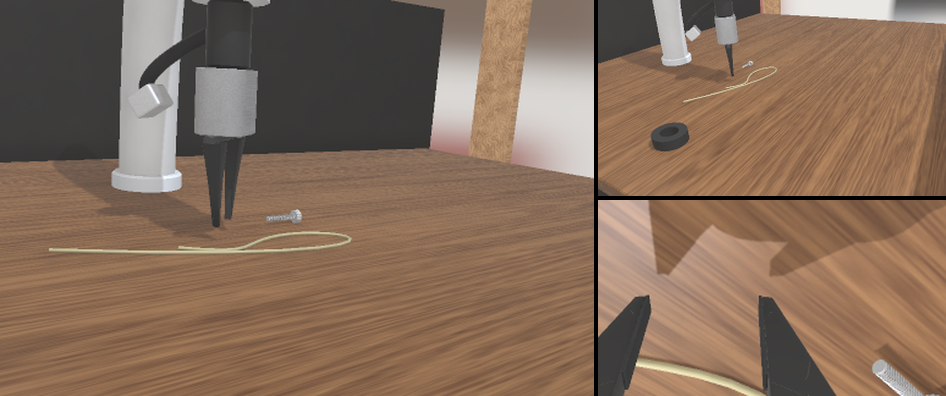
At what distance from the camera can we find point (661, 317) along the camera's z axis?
142mm

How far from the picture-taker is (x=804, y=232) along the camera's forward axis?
12.6 centimetres

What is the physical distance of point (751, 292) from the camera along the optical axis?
138 mm

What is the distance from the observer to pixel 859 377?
0.165m

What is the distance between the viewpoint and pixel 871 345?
0.507 ft
